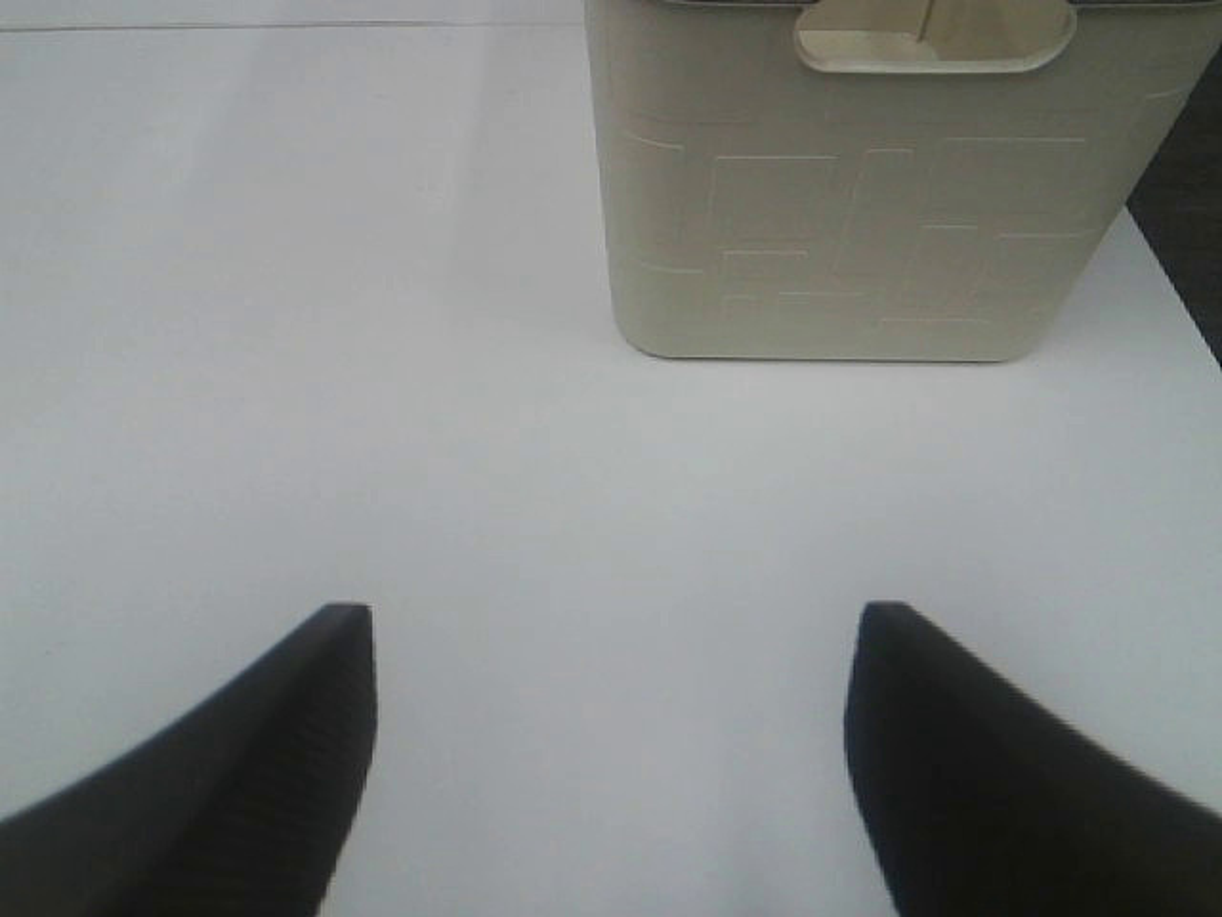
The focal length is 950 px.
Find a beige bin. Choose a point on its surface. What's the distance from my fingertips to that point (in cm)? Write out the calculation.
Where the fingertips would meet: at (612, 674), depth ≈ 12.0 cm
Beige bin: at (879, 191), depth ≈ 37.6 cm
Forward = object depth - fingertip depth = 37.6 - 12.0 = 25.6 cm
Right of the fingertips ≈ 10.5 cm
Down from the fingertips ≈ -12.3 cm
Straight-line distance = sqrt(forward^2 + right^2 + down^2) = sqrt(25.6^2 + 10.5^2 + (-12.3)^2) = 30.3 cm
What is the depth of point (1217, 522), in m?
0.415
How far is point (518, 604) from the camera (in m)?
0.397
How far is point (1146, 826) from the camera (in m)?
0.072
